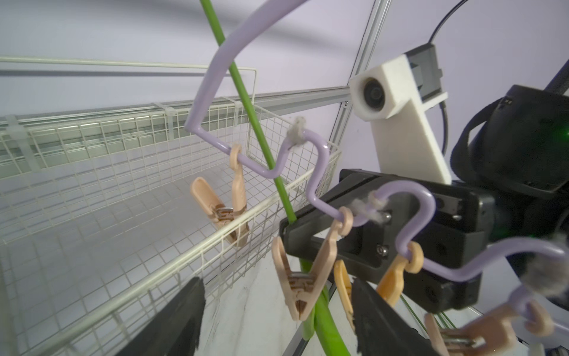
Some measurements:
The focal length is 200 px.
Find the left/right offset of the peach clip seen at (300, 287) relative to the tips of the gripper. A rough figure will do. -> Right 1 cm
